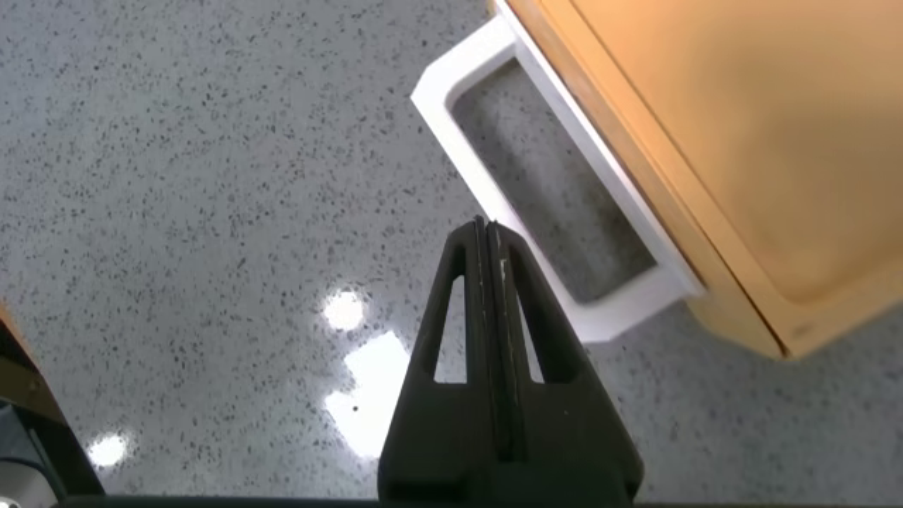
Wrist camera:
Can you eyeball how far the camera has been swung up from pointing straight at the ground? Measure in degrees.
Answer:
9°
